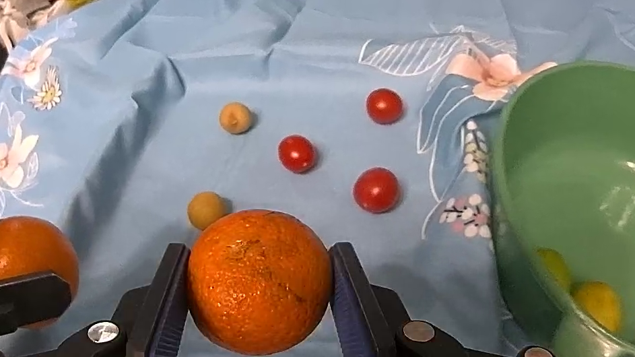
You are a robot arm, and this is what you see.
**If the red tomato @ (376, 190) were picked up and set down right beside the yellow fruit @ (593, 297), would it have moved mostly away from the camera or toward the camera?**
toward the camera

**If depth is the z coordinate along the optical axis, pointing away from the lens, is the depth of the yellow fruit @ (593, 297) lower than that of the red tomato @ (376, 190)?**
yes

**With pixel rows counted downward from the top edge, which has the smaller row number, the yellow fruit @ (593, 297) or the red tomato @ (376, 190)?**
the red tomato

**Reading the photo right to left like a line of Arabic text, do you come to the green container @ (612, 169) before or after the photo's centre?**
before

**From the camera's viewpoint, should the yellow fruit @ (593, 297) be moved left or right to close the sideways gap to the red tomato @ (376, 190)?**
left

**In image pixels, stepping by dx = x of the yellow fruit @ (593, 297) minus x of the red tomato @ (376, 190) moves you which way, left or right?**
right

